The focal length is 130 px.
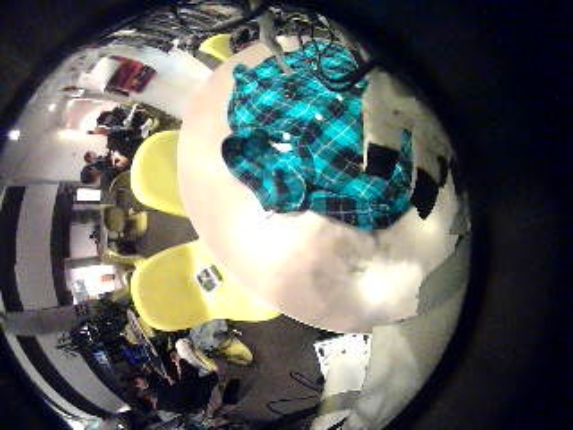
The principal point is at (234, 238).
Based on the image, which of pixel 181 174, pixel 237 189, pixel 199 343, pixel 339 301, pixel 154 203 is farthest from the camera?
pixel 199 343

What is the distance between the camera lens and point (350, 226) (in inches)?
5.94

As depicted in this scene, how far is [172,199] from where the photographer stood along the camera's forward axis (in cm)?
48.6

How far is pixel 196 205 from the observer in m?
0.323

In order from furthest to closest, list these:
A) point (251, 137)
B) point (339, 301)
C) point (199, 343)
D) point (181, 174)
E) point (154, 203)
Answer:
1. point (199, 343)
2. point (154, 203)
3. point (181, 174)
4. point (251, 137)
5. point (339, 301)

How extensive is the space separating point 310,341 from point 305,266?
119.6 cm

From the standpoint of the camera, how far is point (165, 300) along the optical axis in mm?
648

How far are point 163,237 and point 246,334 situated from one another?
180.6 centimetres

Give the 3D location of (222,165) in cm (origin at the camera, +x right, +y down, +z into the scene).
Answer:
(-2.2, -15.8, 26.9)

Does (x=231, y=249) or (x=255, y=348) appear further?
(x=255, y=348)

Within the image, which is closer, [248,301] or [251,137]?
[251,137]

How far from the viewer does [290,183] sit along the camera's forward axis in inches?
6.81

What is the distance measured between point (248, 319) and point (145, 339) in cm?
109.2

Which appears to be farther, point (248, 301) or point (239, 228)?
point (248, 301)

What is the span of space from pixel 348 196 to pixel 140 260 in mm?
1838

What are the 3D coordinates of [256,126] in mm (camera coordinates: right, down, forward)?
(43, -202, 195)

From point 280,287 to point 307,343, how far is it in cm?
118.7

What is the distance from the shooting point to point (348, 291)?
0.500 ft

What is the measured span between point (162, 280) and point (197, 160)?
2.098 feet

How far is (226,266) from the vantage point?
0.912 feet

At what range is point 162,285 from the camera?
66.5 centimetres

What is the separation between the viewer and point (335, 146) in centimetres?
13.2

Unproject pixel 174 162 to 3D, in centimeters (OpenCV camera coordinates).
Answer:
(-25.9, -33.8, 51.5)
